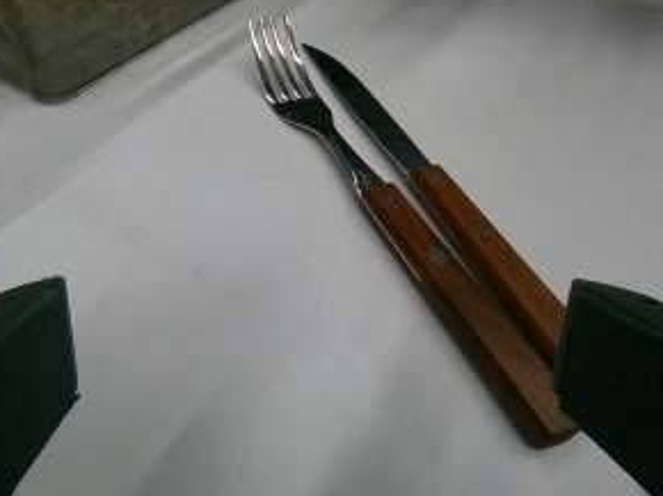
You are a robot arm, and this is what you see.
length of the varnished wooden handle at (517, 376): 9.5 centimeters
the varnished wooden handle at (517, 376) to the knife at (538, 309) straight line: 2.6 centimeters
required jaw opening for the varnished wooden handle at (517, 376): 1.5 centimeters
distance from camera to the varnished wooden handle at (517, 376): 13.1 centimeters
